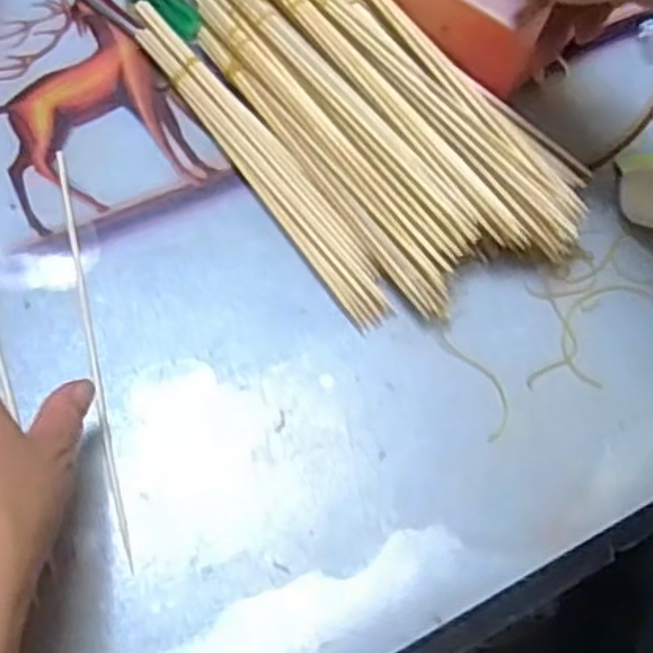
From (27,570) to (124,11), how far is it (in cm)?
39.3

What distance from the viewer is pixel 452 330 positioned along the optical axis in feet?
1.65

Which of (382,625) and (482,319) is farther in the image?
(482,319)

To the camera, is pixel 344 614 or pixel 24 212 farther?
pixel 24 212

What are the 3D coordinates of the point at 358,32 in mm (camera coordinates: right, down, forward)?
(20, -182, 535)

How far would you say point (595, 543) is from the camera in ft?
1.52

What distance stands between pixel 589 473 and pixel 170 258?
257 mm

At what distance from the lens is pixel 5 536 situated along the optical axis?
1.094 feet

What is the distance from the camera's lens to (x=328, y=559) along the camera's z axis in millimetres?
449

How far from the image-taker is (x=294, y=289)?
20.12 inches

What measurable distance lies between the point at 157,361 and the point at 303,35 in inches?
8.80

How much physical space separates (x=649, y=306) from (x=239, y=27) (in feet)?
1.00

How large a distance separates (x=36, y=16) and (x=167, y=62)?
107mm

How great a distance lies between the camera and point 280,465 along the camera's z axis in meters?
0.47

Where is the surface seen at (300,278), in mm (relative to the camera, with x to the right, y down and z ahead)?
(-15, -28, 512)

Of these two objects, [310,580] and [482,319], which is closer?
[310,580]

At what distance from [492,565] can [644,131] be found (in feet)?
1.01

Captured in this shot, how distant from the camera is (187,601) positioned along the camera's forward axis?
435mm

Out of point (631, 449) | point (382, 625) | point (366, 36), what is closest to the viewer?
point (382, 625)

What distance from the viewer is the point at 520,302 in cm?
51.4

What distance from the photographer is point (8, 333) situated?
485 mm

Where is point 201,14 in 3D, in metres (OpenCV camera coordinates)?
(-0.083, -0.207, 0.572)

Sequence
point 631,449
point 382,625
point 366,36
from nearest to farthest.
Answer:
1. point 382,625
2. point 631,449
3. point 366,36
